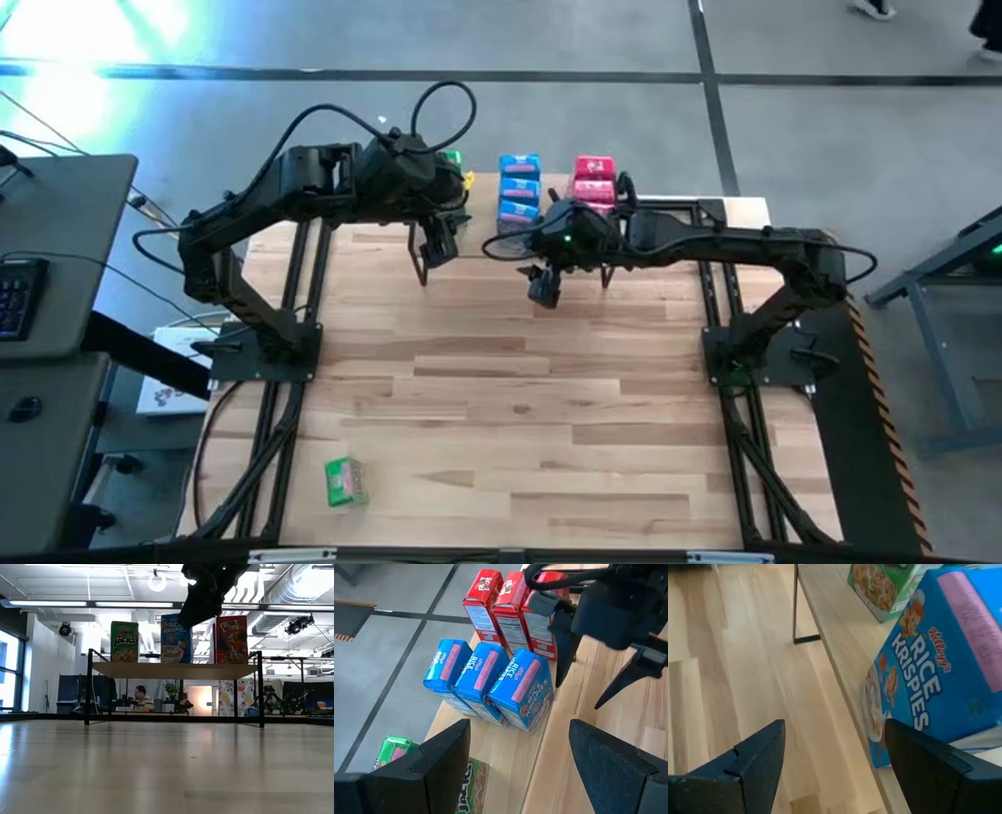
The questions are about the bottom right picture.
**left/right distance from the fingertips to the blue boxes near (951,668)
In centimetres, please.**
4.3 cm to the right

